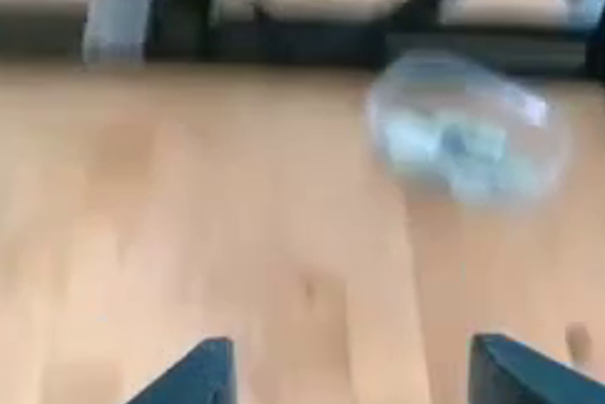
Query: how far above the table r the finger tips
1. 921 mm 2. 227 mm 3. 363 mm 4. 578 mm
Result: 3
